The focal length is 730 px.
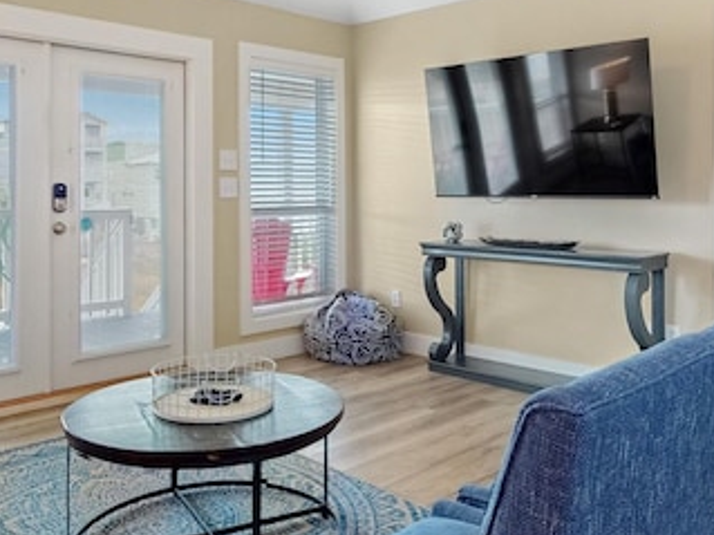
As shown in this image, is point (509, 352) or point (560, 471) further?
point (509, 352)

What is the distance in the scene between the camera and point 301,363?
4.87 metres

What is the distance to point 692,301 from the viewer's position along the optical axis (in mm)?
3983

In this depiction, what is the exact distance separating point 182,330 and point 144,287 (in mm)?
359

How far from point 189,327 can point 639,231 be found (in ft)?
8.72

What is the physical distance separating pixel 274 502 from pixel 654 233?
255 cm

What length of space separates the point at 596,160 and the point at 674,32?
2.54ft

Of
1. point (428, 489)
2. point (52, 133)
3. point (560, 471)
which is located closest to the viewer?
point (560, 471)

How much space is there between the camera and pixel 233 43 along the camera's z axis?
450 centimetres

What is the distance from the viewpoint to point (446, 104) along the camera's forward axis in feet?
14.7

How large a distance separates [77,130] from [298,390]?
223 cm

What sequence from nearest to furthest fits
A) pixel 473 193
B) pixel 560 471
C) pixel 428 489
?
pixel 560 471 < pixel 428 489 < pixel 473 193

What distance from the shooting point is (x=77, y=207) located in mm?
3899

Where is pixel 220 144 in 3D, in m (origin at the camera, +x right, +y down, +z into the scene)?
(-0.86, -0.78, 4.49)

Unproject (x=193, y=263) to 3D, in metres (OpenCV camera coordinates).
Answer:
(-1.01, -0.03, 4.42)

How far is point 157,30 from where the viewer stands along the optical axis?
4091mm

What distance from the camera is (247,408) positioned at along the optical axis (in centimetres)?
223

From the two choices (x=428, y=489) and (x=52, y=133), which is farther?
(x=52, y=133)

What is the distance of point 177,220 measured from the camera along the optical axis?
14.3ft

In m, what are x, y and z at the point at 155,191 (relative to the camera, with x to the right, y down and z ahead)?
(-1.21, -0.46, 4.27)

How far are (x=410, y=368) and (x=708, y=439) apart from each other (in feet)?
12.0

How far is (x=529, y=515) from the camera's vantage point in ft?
2.98

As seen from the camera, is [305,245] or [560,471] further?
[305,245]
